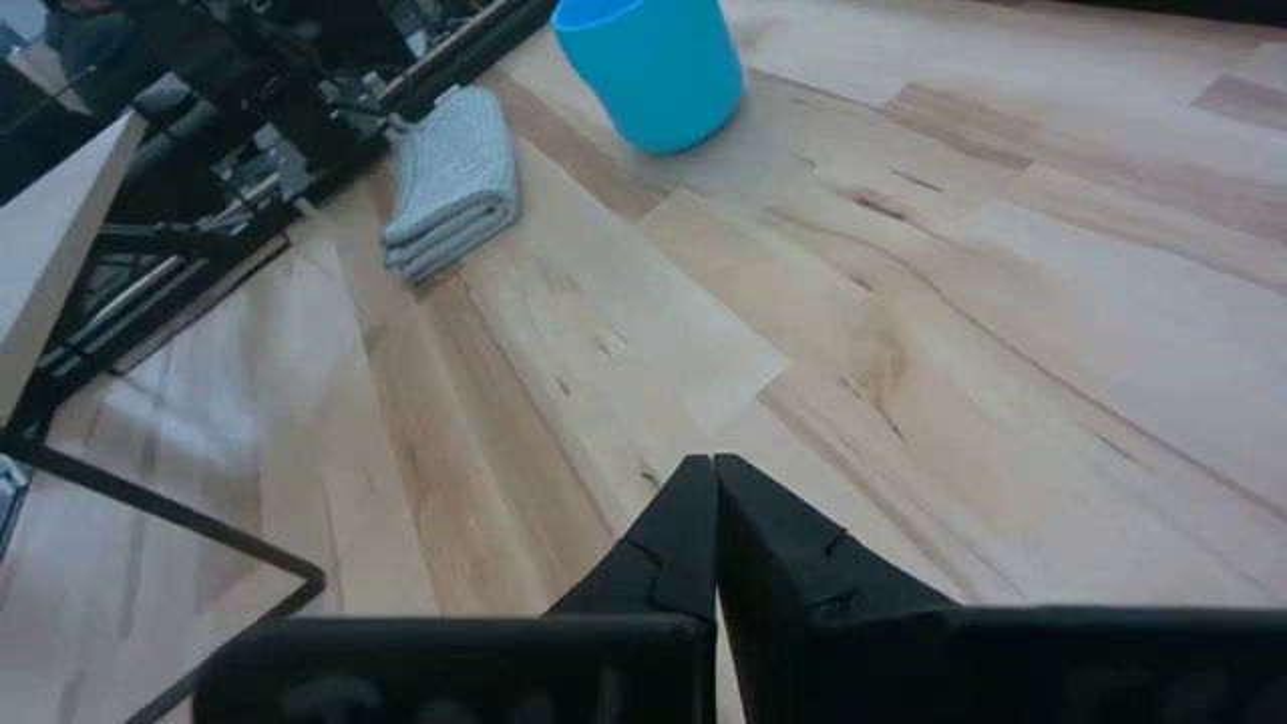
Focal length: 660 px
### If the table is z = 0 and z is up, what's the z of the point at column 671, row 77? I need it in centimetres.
4.9 cm

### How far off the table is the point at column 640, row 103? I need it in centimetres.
4.3 cm

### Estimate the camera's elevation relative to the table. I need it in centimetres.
20.7 cm

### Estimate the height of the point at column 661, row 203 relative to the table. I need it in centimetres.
0.0 cm

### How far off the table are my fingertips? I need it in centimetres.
11.7 cm

